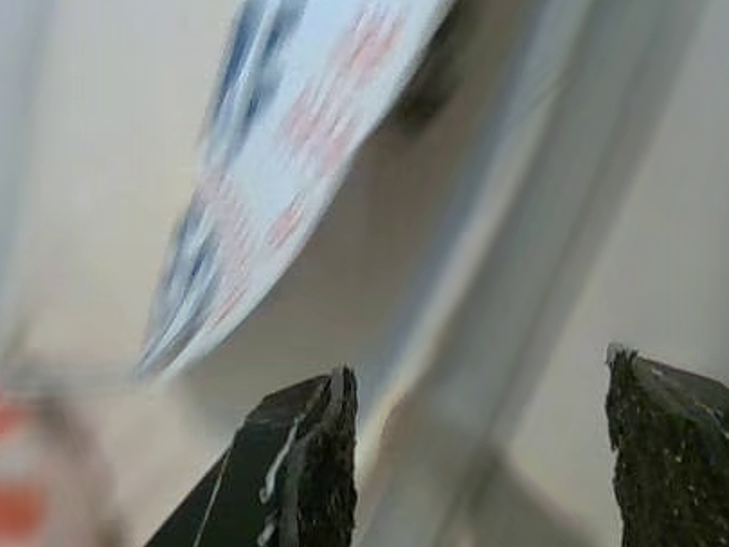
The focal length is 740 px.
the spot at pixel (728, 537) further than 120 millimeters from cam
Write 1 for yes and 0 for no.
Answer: 0
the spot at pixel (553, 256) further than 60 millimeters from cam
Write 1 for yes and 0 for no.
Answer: 1
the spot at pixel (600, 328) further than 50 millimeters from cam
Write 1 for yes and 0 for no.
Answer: 1
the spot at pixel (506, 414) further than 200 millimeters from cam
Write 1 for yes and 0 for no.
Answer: 0
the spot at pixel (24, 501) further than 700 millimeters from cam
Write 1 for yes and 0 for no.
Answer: 0
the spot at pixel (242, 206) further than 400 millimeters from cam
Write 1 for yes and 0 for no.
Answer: 0
